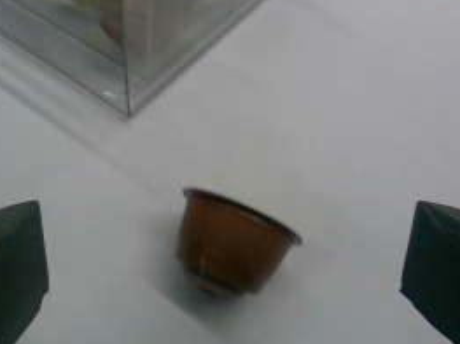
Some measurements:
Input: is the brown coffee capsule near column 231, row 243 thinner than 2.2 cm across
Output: nope
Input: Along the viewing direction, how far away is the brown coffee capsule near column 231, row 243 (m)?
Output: 0.141 m
